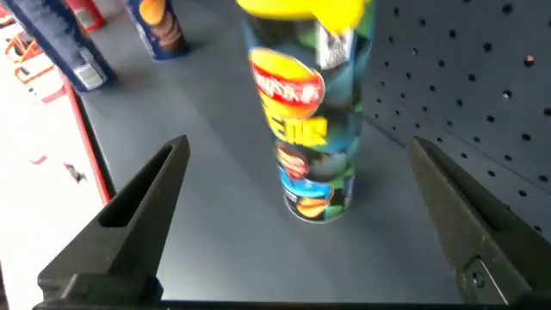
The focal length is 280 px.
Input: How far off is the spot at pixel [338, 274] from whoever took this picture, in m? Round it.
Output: Roughly 0.25 meters from the viewpoint.
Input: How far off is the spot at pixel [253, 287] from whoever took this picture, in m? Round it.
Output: Roughly 0.25 meters from the viewpoint.
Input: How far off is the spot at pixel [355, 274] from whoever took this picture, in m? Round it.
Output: Roughly 0.25 meters from the viewpoint.
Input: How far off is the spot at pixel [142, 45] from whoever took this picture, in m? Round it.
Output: Roughly 0.54 meters from the viewpoint.
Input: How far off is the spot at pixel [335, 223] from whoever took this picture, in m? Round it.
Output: Roughly 0.28 meters from the viewpoint.
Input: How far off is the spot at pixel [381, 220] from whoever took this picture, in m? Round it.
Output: Roughly 0.28 meters from the viewpoint.
